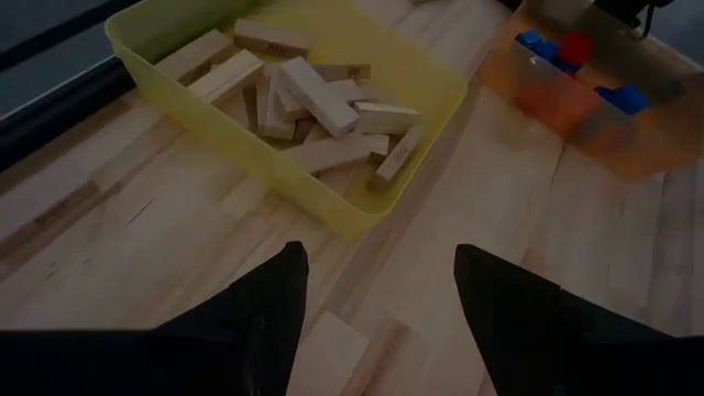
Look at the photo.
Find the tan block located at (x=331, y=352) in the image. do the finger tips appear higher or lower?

higher

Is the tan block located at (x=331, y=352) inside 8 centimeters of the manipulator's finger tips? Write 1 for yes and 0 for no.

0

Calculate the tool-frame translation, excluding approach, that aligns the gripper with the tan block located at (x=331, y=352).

left: 2.7 centimeters and down: 13.9 centimeters

